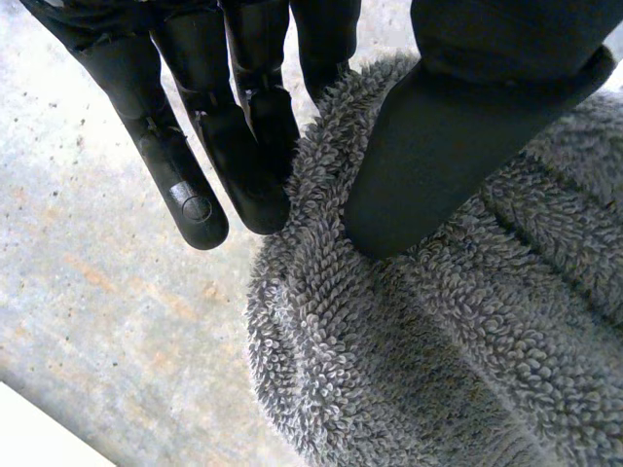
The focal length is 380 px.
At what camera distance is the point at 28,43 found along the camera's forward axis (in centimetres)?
71.0

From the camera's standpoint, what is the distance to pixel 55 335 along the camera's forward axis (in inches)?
25.66

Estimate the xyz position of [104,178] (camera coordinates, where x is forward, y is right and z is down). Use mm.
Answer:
(693, -379, -106)

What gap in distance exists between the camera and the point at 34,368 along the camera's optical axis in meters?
0.642

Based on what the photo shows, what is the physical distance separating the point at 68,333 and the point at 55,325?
0.084 feet

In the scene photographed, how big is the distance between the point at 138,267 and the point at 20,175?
26.9 cm

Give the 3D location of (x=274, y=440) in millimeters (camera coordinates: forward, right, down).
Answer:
(654, -64, 351)

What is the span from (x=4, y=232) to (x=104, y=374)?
1.006 feet

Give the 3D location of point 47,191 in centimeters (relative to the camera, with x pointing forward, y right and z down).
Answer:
(68.0, -47.6, -8.2)

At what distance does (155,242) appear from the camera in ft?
2.249

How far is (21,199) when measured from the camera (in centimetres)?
67.4

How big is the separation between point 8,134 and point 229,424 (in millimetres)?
653

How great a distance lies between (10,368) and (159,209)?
361 millimetres

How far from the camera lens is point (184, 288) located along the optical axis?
0.679 meters

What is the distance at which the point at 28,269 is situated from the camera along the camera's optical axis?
661mm

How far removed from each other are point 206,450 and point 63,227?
46.5cm

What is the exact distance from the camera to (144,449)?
63.9 cm

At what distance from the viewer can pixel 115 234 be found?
0.681 metres
